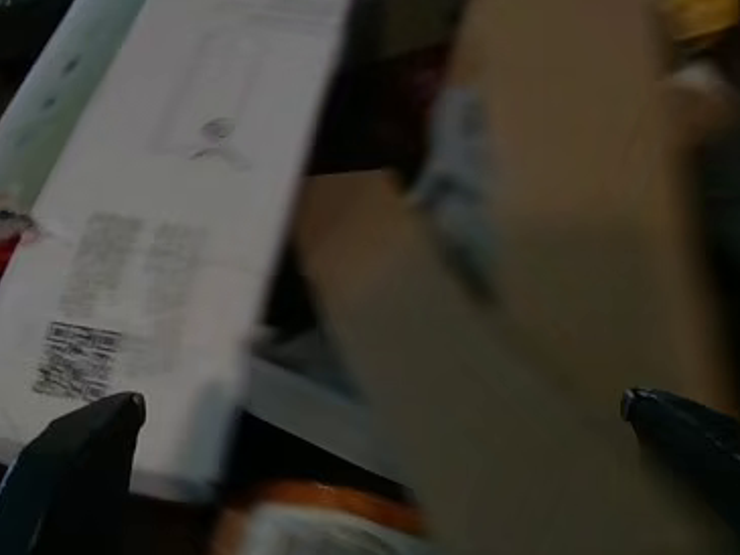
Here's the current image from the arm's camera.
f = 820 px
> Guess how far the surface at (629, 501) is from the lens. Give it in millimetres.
104 mm
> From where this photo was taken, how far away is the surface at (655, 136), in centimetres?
16.4 cm
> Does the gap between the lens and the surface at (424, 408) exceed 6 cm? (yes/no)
yes
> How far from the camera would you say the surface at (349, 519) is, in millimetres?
154 mm
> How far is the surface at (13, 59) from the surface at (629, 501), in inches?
9.4 in
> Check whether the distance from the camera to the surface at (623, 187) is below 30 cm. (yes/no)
yes
